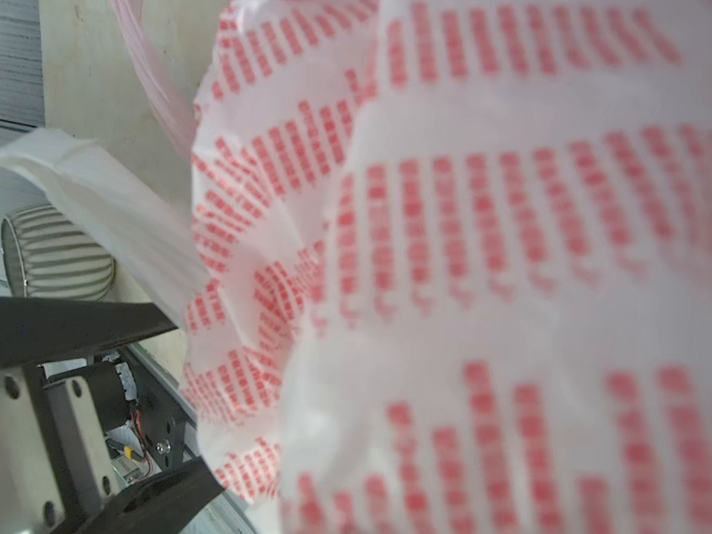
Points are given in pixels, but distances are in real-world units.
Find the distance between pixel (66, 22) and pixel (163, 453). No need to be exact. Around 40 cm
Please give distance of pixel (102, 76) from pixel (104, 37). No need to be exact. Around 3 cm
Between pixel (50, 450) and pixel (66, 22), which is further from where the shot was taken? Pixel (66, 22)
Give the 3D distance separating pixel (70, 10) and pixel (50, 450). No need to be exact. Around 44 cm
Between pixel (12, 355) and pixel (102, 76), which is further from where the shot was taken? Pixel (102, 76)
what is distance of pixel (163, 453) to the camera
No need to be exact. Around 40 cm
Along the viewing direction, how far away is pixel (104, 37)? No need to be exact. Around 39 cm
